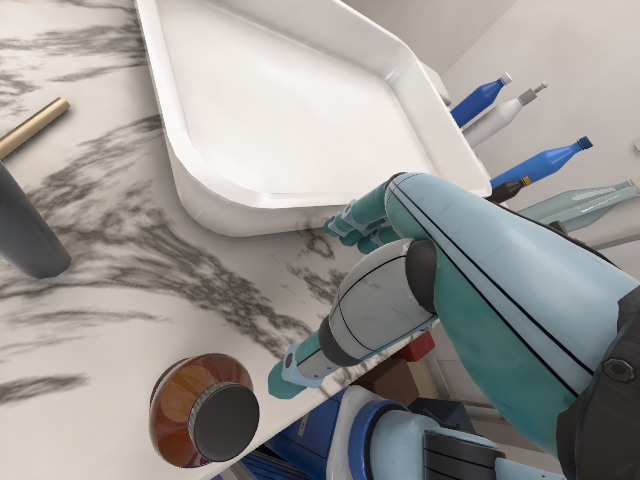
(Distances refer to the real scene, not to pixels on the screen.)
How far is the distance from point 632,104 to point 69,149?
1.52 m

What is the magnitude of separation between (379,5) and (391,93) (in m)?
1.42

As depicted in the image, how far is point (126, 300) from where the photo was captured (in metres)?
0.21

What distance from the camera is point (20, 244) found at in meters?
0.14

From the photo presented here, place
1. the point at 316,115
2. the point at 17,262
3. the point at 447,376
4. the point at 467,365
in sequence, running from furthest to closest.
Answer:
1. the point at 447,376
2. the point at 316,115
3. the point at 17,262
4. the point at 467,365

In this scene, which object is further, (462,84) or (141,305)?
(462,84)

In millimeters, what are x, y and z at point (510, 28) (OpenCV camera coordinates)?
(846, -939, 1082)

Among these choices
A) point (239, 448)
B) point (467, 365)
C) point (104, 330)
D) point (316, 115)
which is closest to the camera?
point (467, 365)

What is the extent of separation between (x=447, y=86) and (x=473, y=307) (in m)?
1.64

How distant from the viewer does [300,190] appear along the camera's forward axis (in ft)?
1.16

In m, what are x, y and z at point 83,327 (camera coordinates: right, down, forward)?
(-0.181, 0.067, 0.186)

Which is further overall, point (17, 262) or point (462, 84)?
point (462, 84)

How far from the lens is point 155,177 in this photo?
25.9 cm

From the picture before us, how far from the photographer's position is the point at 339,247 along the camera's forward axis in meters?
0.36

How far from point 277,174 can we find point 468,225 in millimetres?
299

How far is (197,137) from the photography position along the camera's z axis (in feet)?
0.97

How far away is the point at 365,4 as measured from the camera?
1646mm

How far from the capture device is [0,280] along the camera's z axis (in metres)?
0.17

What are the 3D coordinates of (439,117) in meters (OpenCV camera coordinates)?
(0.298, -0.306, 0.608)

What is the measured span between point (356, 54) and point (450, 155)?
34.1 centimetres

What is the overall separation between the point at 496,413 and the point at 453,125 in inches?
62.00

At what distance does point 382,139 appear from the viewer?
21.62 inches

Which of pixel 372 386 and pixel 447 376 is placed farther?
pixel 447 376
